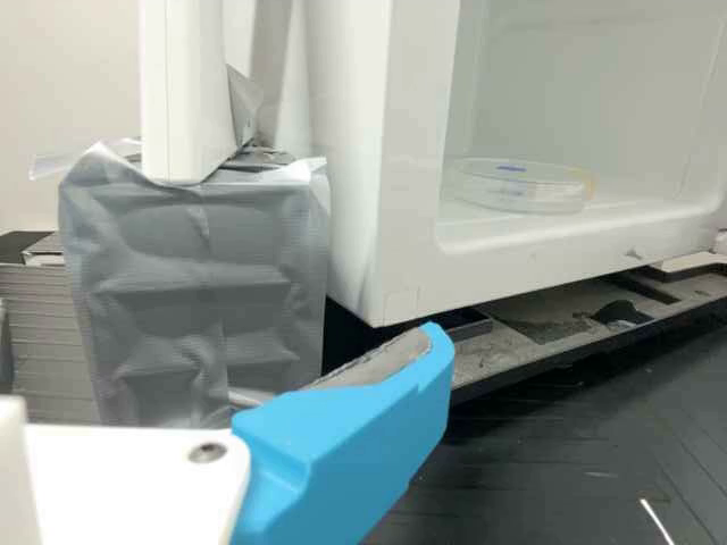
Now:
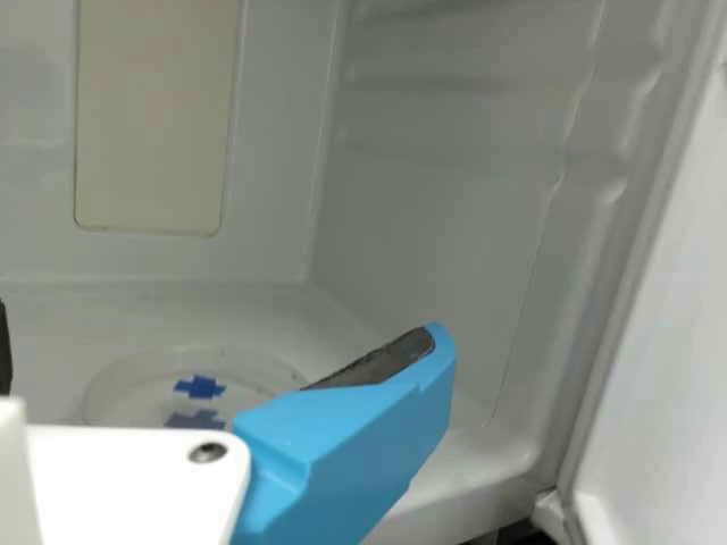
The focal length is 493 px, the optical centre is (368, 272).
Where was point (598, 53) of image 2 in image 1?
out of view
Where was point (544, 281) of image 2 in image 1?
[722, 80]
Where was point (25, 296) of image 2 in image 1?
hidden
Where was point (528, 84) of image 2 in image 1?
out of view
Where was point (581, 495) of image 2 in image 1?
out of view
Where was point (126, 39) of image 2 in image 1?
out of view
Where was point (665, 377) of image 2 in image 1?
out of view
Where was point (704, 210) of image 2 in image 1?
out of view
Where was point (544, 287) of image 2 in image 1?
[722, 84]
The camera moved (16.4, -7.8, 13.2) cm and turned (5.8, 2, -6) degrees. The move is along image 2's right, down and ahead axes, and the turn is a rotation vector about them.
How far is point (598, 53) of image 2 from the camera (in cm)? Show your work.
Match in image 1: out of view, so can't triangulate
Depth by eye ≈ 22.3 cm
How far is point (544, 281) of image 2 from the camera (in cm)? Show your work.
Match in image 1: (722, 80)
Lens distortion: small
Corrected for the turn = (722, 80) rotated by (-5.8, -2, 6) degrees = (701, 174)
Parallax in x = 701 − 544 = 157 px
Pixels from centre = 701 − 368 = 333 px
Depth = (focal length × move right − pixels from centre × move ahead) / parallax = (493 × 16.4 − 333 × 13.2) / 157 = (8085.2 − 4395.6) / 157 = 3689.6 / 157 = 23.5 cm
